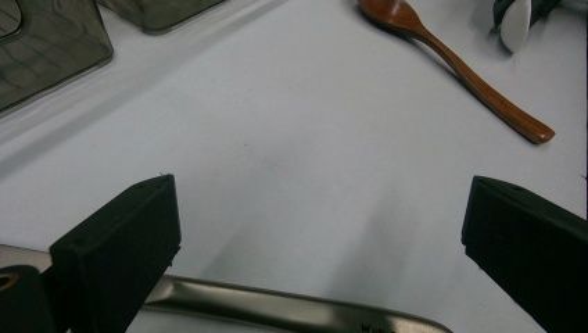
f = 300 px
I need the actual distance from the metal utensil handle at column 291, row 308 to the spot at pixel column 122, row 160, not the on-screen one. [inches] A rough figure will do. 4 in
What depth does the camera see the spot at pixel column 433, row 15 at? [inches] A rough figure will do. 10 in
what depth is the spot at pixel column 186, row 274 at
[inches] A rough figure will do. 4 in
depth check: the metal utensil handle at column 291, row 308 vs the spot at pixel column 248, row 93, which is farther the spot at pixel column 248, row 93
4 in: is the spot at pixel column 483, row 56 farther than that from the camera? yes
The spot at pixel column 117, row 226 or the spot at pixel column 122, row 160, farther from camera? the spot at pixel column 122, row 160
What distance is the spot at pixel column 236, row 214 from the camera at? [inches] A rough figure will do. 5 in
